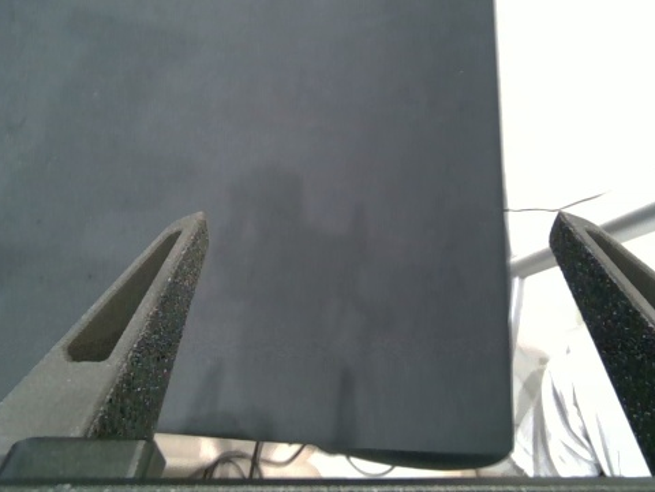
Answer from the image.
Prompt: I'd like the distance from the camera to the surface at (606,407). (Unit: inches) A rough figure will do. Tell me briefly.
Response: In this image, the depth of the surface at (606,407) is roughly 25 in.

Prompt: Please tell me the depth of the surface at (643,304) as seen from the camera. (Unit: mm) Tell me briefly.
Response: The surface at (643,304) is at a depth of 87 mm.

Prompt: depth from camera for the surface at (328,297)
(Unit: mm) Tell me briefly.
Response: Along the camera's viewing axis, the surface at (328,297) is 382 mm out.

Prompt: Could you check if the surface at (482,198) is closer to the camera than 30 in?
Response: Yes.

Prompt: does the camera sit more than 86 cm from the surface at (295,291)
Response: No.

